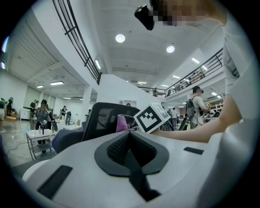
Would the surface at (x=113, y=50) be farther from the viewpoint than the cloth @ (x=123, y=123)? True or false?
True.
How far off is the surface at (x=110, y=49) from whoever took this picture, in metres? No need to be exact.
3.66 m.
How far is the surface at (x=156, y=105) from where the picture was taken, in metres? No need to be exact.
0.16 m.
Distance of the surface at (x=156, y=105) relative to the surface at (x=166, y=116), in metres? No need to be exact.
0.04 m.
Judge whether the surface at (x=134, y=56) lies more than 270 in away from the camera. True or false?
False.
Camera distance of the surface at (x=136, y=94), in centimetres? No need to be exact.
330 cm.
